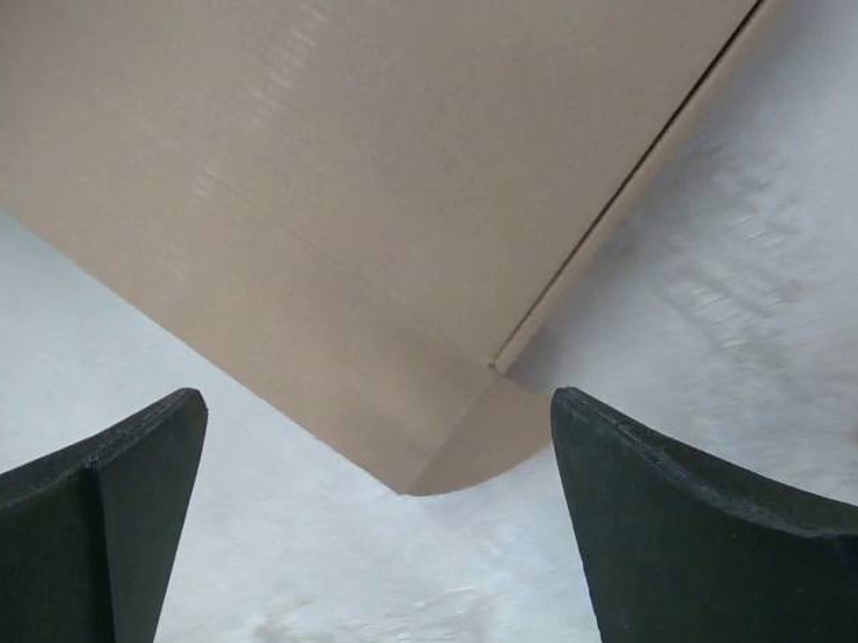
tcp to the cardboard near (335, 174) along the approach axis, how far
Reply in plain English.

The cardboard near (335, 174) lies ahead of the gripper tips, along the gripper axis, by 8.4cm.

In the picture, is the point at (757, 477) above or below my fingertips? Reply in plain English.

In the picture, the point at (757, 477) is below the fingertips.

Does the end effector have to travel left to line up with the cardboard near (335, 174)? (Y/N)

Y

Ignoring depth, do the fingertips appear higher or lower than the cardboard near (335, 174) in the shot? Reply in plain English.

The fingertips are lower in the shot.

